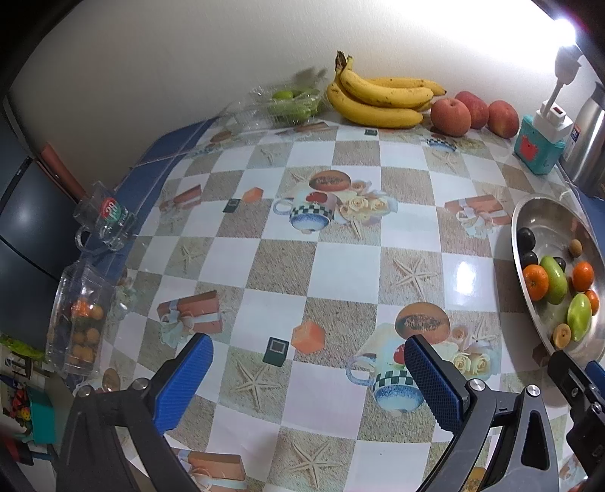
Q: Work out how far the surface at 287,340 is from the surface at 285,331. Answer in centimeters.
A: 0.9 cm
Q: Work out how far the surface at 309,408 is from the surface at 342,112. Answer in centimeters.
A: 41.3 cm
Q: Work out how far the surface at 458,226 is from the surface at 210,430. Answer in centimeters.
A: 33.6 cm
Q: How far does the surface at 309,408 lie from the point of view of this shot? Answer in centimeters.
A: 17.0 cm
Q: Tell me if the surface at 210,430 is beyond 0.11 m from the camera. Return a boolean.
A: true
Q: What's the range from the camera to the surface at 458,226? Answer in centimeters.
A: 21.8 cm
